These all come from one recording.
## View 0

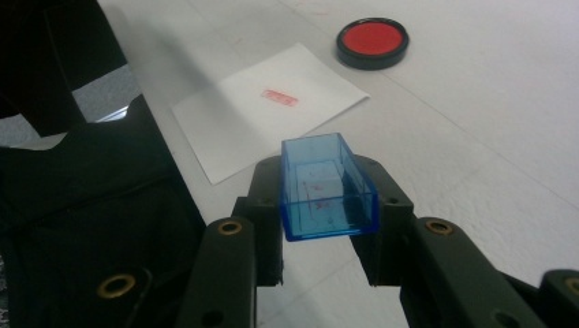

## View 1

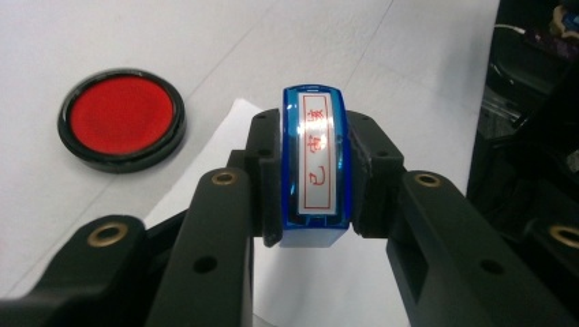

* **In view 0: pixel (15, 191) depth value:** 24.0 cm
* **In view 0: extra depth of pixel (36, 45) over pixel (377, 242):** 29.2 cm
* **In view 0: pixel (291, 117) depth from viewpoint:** 25.7 cm
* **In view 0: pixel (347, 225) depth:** 7.4 cm
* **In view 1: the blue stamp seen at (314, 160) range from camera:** 9.7 cm
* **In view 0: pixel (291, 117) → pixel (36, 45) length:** 35.3 cm
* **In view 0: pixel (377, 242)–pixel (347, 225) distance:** 0.9 cm
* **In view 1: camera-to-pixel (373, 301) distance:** 16.0 cm
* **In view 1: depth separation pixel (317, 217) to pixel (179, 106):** 8.6 cm
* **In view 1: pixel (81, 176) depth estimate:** 16.6 cm
